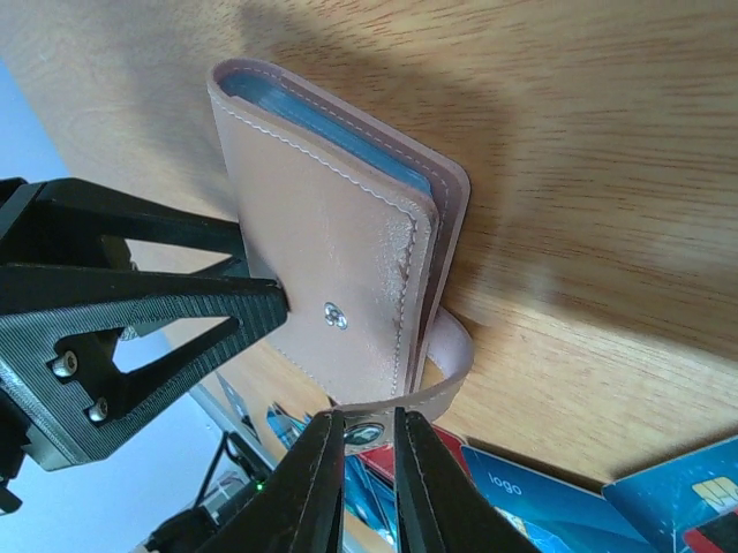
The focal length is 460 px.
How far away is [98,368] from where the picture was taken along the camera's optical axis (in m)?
0.138

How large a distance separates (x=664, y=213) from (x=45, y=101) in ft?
1.573

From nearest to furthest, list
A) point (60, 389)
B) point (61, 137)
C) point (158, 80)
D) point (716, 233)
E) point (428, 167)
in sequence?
point (716, 233), point (428, 167), point (60, 389), point (158, 80), point (61, 137)

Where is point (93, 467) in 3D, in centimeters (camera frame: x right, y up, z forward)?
(-41.5, -29.6, 68.4)

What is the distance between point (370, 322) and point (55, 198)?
11.7 cm

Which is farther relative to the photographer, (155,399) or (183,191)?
(183,191)

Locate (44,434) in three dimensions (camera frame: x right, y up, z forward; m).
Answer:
(-0.094, -0.047, 0.131)

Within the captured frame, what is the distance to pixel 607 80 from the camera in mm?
62

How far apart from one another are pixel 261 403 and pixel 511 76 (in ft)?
1.117

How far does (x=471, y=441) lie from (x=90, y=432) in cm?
11.8

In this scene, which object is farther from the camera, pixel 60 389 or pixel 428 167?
pixel 60 389

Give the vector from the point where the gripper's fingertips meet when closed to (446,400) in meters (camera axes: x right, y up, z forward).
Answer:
(0.018, 0.004, 0.009)

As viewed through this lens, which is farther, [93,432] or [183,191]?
[183,191]

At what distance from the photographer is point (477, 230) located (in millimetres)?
95

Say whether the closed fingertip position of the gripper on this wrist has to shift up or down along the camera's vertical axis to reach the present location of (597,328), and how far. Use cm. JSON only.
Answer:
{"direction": "up", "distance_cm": 2.3}

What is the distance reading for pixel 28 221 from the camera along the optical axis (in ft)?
0.468

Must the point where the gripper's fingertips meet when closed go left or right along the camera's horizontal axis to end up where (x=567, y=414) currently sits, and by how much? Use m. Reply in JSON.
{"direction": "right", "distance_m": 0.045}

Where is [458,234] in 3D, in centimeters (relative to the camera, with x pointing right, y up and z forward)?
(2.0, 0.8, 9.7)

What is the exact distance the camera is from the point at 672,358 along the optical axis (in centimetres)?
7.6

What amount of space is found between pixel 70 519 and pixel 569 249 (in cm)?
85.0

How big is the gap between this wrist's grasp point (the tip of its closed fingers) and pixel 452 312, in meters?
0.038

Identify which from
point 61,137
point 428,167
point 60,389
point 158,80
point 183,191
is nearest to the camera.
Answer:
point 428,167

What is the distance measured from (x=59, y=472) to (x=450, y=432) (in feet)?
2.399

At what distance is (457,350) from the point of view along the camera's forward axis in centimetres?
11.3

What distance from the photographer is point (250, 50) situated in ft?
0.399

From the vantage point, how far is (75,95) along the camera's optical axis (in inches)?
11.61

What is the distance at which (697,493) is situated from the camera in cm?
8.3
